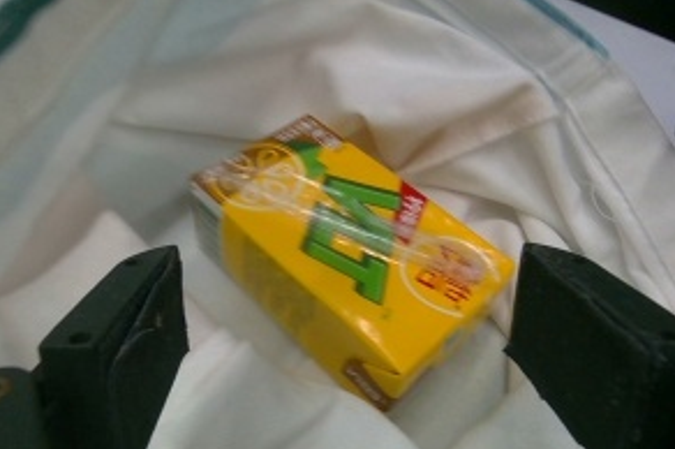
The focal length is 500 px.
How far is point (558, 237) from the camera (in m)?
0.22
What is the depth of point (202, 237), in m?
0.21
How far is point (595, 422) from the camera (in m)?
0.08
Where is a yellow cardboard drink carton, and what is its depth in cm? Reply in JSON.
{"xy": [373, 274], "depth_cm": 16.6}
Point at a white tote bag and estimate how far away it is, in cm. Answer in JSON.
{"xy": [61, 100], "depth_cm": 15.2}
